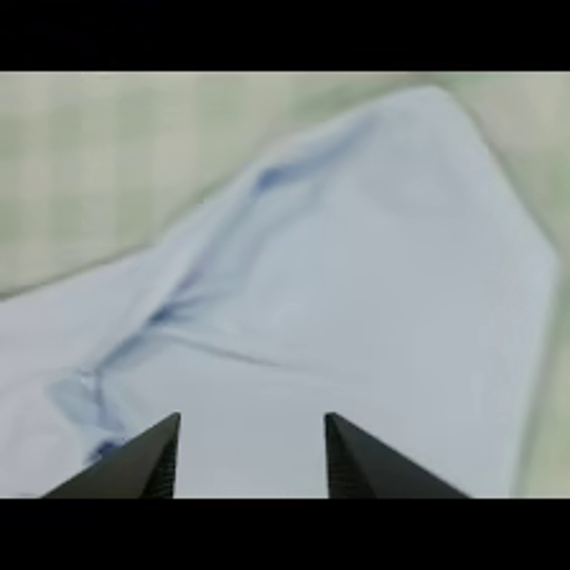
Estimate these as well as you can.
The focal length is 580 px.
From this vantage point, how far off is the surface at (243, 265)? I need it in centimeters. 43.8 centimeters.
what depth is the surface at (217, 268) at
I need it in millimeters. 451 millimeters.
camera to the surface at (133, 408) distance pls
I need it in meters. 0.510 meters.
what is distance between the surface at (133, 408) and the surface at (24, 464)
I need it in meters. 0.172 meters.
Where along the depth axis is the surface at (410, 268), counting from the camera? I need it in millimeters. 368 millimeters.
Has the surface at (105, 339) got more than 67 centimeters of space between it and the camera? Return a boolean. False
